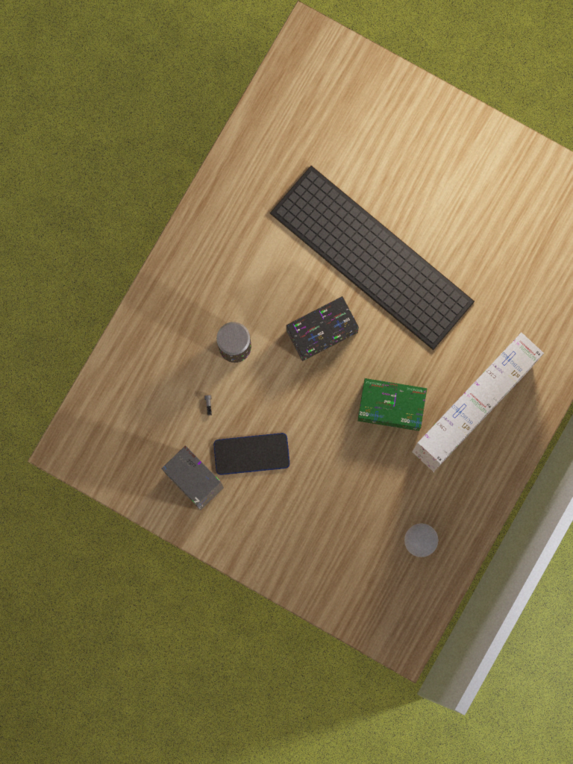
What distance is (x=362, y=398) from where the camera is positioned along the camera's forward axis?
13.719ft

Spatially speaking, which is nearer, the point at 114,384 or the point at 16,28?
the point at 114,384

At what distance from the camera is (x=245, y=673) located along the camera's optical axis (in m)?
5.012

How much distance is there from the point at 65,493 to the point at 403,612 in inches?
46.39

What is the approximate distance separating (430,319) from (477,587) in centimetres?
97.0

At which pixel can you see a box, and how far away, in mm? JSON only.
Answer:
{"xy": [322, 328], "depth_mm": 4183}

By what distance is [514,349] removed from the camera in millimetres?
4056

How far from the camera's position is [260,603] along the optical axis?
503.2 cm

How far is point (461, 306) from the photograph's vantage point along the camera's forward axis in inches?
167.44

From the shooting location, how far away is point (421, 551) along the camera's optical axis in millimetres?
4149

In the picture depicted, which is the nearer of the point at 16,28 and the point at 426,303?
the point at 426,303

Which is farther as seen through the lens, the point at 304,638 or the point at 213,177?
the point at 304,638

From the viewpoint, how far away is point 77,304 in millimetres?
5124

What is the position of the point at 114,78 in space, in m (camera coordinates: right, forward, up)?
(-0.424, 5.194, 0.748)

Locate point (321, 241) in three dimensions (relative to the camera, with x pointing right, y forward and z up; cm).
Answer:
(7.0, 426.8, 28.5)

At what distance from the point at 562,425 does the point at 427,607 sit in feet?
3.375

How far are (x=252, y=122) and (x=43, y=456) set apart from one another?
2.640ft

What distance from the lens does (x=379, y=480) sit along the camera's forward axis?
422.4 centimetres
